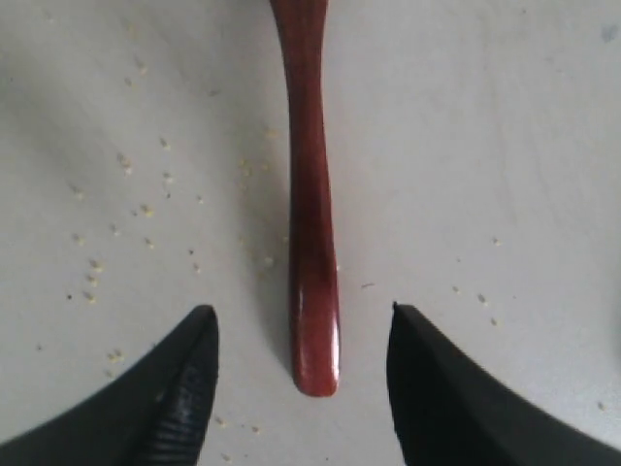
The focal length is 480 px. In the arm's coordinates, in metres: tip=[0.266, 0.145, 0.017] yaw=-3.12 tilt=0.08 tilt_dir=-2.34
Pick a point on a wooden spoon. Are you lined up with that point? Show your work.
Wooden spoon: pixel (301, 18)
Where the gripper would land: (302, 307)
Error right in the picture ≈ -0.001 m
Error up in the picture ≈ 0.077 m
Picture right, in the arm's axes = (cos(yaw), sin(yaw)) = (cos(-3.12), sin(-3.12)) = (-1.000, -0.022)
Picture up, in the arm's axes = (-sin(yaw), cos(yaw)) = (0.022, -1.000)
Move = error right · picture right + error up · picture up = -0.001 · (-1.000, -0.022) + 0.077 · (0.022, -1.000) = (0.003, -0.077) m
Target = tip + move = (0.266, 0.145) + (0.003, -0.077) = (0.269, 0.068) m
Length of the move = √(0.003² + (-0.077)²) = 0.077 m
Lined up (within 0.02 m)? 0.077 ≥ 0.02, so no
